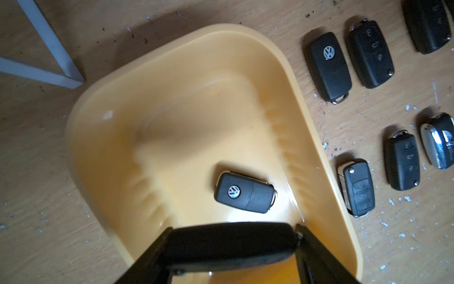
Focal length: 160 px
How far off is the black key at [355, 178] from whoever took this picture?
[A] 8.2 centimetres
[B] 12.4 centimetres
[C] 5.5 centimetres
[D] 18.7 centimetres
D

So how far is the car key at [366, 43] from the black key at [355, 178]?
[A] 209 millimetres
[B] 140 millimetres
B

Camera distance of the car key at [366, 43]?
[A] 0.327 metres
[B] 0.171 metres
B

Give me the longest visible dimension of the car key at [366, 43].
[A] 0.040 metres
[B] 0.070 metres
B

